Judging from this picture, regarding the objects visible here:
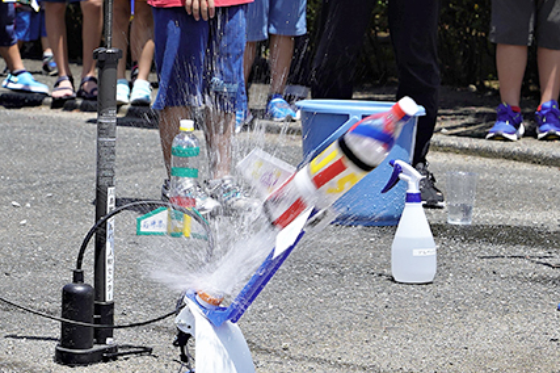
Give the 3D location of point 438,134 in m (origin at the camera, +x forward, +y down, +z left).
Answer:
(15.83, -0.36, -1.11)

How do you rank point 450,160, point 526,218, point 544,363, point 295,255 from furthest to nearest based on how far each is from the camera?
point 450,160 > point 526,218 > point 295,255 > point 544,363

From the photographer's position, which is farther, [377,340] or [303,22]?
[303,22]

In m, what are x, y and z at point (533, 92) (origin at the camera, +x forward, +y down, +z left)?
(18.97, -0.79, -2.12)

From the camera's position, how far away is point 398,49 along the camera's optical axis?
38.7 ft

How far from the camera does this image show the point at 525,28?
14734 mm

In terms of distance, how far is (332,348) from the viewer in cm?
708

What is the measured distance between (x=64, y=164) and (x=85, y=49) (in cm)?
480

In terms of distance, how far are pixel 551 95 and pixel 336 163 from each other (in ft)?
32.5

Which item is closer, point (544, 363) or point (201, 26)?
point (544, 363)

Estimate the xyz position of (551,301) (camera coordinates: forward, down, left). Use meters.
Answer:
(8.26, 0.42, -0.99)

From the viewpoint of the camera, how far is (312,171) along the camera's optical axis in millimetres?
5457

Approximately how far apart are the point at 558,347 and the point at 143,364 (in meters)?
1.40

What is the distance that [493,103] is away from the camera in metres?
18.4

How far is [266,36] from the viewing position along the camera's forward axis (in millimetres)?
16222

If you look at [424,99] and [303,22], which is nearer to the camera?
[424,99]

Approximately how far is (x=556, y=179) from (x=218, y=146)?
3502mm

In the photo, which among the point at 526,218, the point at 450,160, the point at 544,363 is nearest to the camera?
the point at 544,363

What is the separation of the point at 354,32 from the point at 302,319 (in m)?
4.21

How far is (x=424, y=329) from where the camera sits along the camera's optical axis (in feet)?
24.7

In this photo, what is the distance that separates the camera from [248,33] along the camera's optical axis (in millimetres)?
15621

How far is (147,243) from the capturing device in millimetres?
9532

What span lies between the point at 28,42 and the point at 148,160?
1250 centimetres
